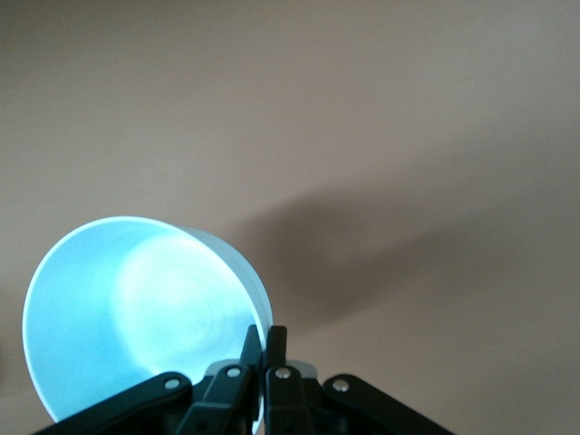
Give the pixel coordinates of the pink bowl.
I don't see the pink bowl anywhere in the frame.
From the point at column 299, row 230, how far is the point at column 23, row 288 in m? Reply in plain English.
The 3D distance between the point at column 299, row 230 and the point at column 23, row 288 comes to 0.281 m.
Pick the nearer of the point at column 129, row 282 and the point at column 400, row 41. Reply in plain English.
Of the point at column 400, row 41 and the point at column 129, row 282, the one nearer the lens is the point at column 129, row 282.
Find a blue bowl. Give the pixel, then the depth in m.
column 137, row 307, 0.193 m
